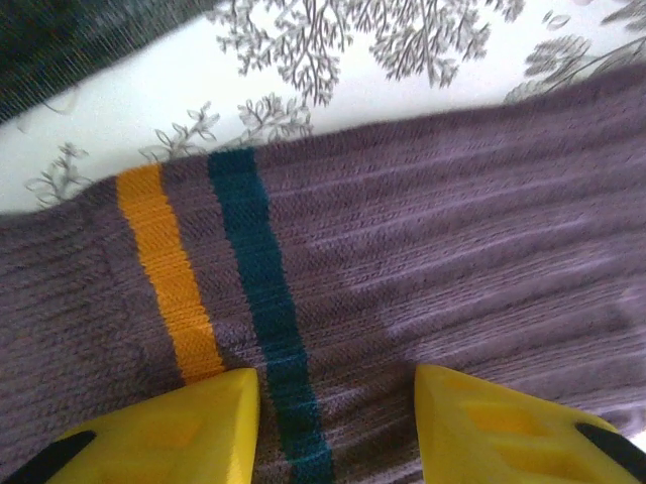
Distance from camera: which is greater, the surface at [191, 249] or the surface at [475, 416]? Answer in a sentence.
=> The surface at [191, 249] is the farther one.
Distance of the surface at [9, 202] from the lens (centimetres)? Roughly is fine. Tell me briefly.
=> Estimated at 9 cm.
Can you tell how far the surface at [39, 88] is from the camera (centimetres)? Roughly is fine. Answer in a sentence.
=> It's about 9 cm away.
What's the depth of the surface at [311, 360] in this frame (centimetres)? Roughly is fine. Tell me briefly.
=> Roughly 9 cm.
